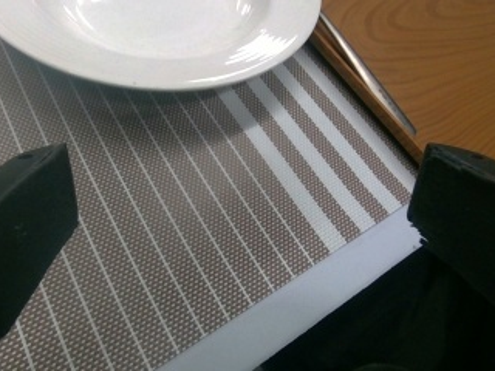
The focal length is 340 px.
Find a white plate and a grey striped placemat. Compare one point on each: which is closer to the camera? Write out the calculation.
White plate: pixel (143, 44), depth ≈ 20.8 cm
Grey striped placemat: pixel (240, 175), depth ≈ 18.3 cm
Comparison: 18.3 < 20.8
Closer to the camera: grey striped placemat
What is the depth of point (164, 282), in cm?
15.1
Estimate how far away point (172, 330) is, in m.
0.14
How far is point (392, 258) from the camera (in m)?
0.18
